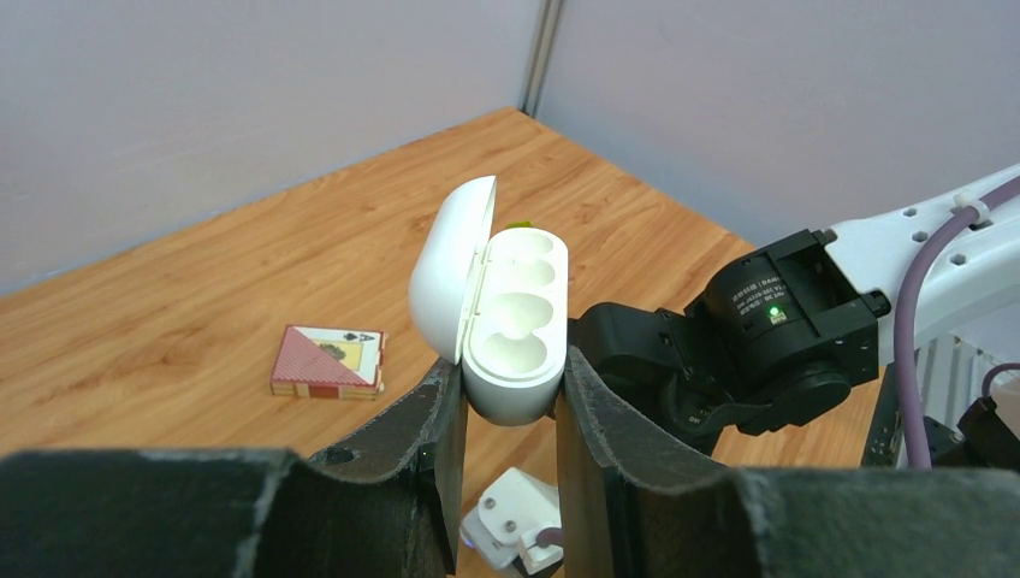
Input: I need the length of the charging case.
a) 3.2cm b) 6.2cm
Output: b) 6.2cm
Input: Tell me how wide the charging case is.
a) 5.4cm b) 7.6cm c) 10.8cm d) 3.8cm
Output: d) 3.8cm
